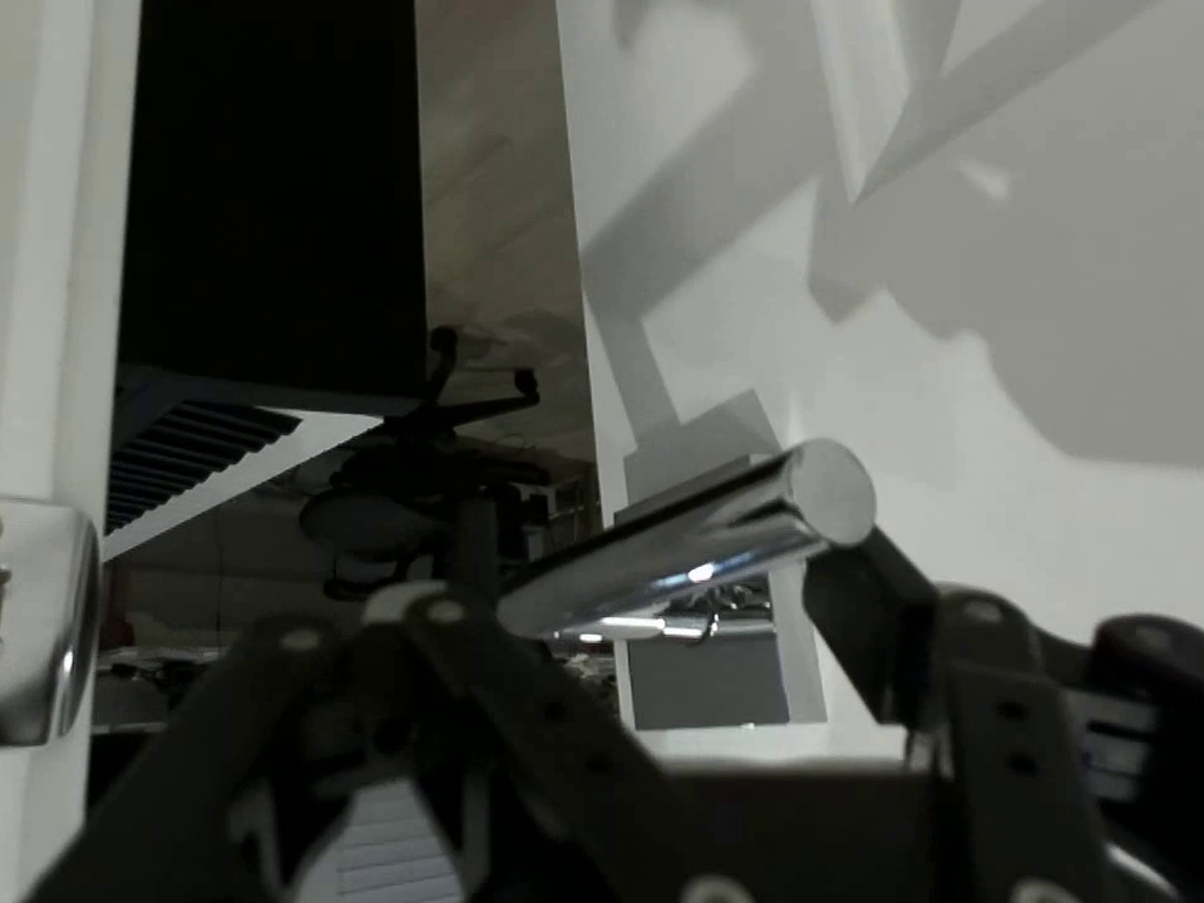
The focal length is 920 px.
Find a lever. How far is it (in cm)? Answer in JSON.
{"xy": [692, 539], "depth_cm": 17.3}
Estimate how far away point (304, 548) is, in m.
4.031
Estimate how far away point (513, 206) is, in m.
2.280
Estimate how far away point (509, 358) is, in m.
3.234
